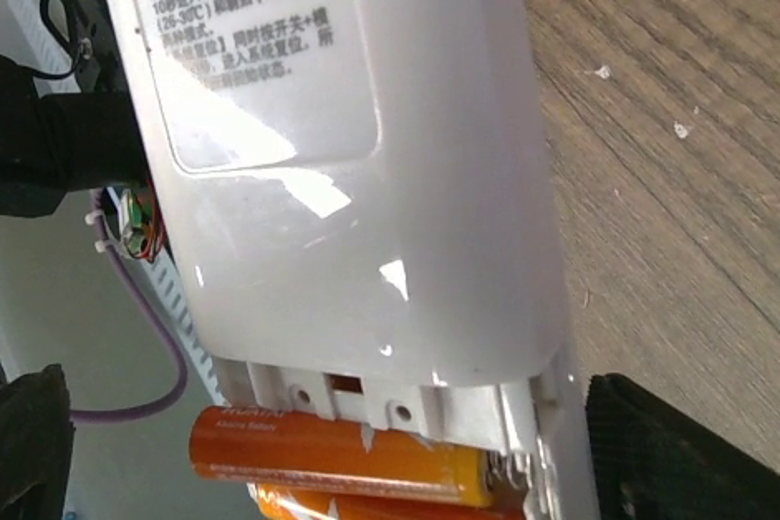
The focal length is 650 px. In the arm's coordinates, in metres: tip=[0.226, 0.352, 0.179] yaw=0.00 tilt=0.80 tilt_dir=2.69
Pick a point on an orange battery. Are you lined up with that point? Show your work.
Orange battery: pixel (247, 444)
Spot straight below the gripper: (348, 412)
Offset right in the picture: about -0.007 m
Offset up in the picture: about -0.002 m
Picture right, in the arm's axes = (cos(yaw), sin(yaw)) = (cos(0.00), sin(0.00)) = (1.000, 0.000)
Picture up, in the arm's axes = (-sin(yaw), cos(yaw)) = (0.000, 1.000)
Move = offset right * picture right + offset up * picture up = -0.007 * (1.000, 0.000) + (-0.002) * (0.000, 1.000) = (-0.007, -0.002) m
Target = tip + move = (0.226, 0.352) + (-0.007, -0.002) = (0.219, 0.350) m
Length of the move = sqrt((-0.007)^2 + (-0.002)^2) = 0.007 m
Lined up (within 0.02 m)? 0.007 < 0.02, so yes
